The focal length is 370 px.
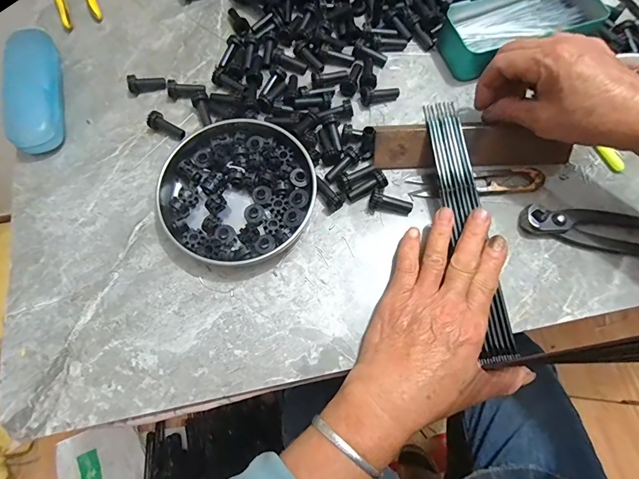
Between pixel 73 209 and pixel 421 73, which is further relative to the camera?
pixel 421 73

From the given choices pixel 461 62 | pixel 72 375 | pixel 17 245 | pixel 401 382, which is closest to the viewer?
pixel 401 382

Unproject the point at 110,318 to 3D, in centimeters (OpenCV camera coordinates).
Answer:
(-18.2, 6.9, 30.6)

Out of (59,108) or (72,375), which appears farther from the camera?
(59,108)

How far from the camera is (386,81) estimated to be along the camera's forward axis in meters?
0.39

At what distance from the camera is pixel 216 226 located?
326 millimetres

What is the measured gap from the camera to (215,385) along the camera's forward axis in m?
0.29

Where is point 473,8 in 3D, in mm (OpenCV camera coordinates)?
(162, -244, 398)

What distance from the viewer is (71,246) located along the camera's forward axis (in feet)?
1.08

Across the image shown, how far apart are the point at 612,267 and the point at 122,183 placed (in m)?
0.45

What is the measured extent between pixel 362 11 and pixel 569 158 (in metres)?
0.27

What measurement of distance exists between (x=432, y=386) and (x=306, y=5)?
0.41 metres

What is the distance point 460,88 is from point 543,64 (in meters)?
0.12

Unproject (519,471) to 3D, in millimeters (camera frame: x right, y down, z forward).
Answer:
(244, 287, 467)

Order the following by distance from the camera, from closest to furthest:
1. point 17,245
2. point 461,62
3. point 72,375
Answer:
point 72,375 < point 17,245 < point 461,62

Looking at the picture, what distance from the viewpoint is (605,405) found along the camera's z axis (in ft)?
3.46

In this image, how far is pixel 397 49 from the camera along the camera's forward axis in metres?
0.41

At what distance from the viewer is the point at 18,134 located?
34.7 centimetres

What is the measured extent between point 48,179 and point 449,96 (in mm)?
420

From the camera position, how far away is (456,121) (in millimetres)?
335

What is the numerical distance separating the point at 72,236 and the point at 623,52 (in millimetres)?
582

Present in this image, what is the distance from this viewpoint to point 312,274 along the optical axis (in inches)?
12.64
